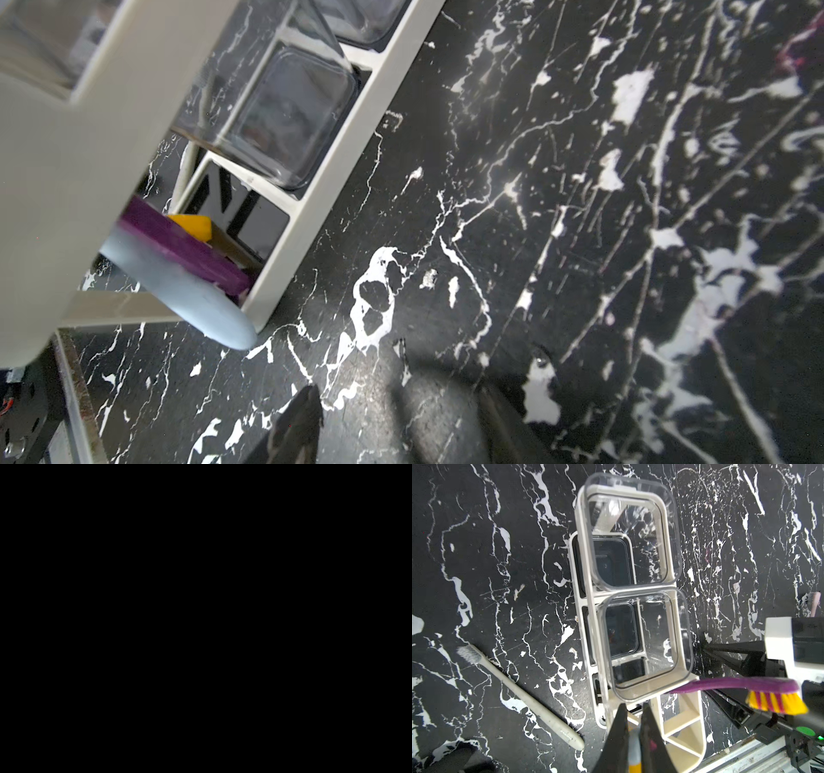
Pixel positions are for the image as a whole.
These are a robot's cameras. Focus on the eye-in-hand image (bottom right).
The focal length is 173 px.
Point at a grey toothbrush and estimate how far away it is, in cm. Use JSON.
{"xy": [521, 696], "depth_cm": 20.7}
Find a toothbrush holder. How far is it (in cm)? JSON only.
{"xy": [692, 731], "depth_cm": 15.3}
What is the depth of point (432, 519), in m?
0.19
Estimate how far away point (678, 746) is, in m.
0.15
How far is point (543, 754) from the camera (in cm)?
22.2
